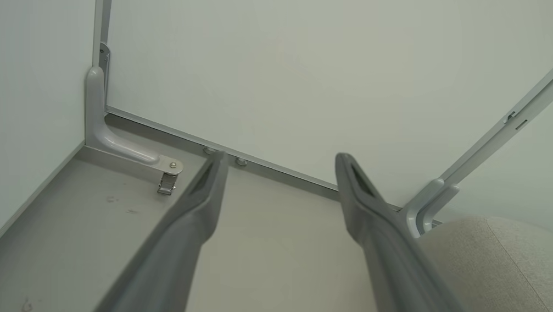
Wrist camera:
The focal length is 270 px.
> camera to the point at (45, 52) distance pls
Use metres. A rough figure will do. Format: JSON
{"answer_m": 0.34}
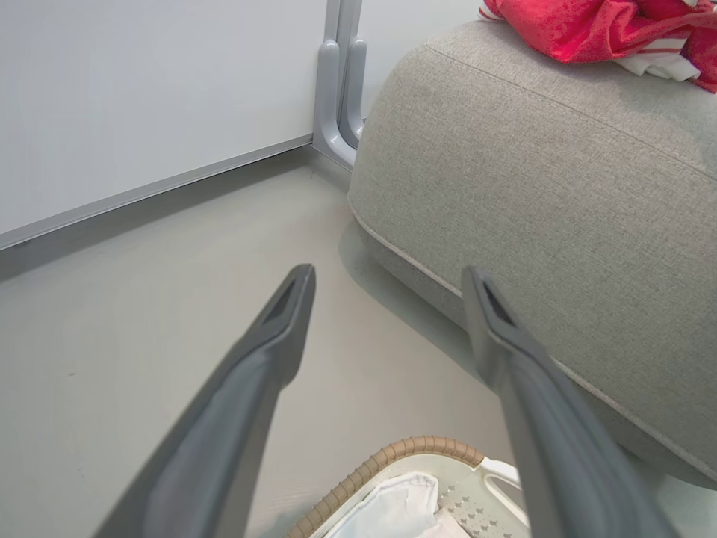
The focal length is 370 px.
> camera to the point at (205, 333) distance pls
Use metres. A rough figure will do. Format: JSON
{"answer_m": 0.46}
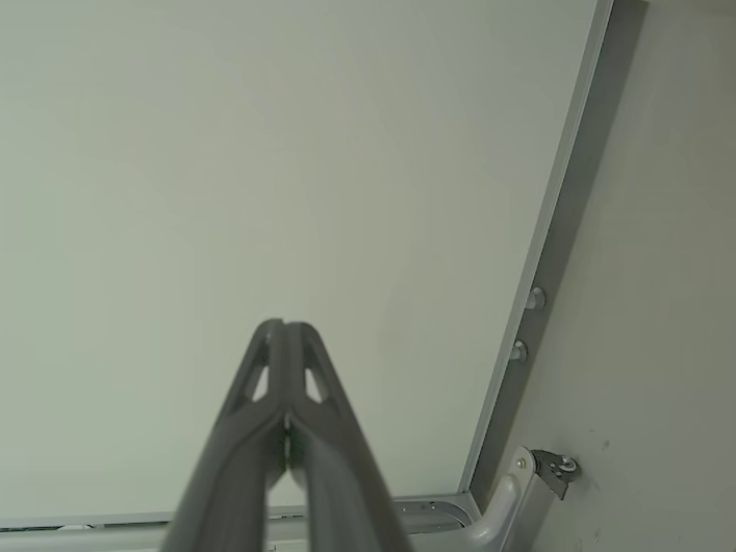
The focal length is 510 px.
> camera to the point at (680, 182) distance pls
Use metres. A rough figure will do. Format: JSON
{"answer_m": 0.64}
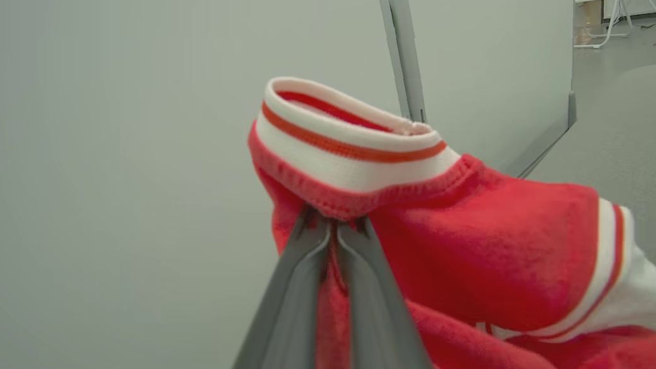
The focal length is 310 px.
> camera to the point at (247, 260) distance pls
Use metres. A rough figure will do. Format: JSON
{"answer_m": 0.55}
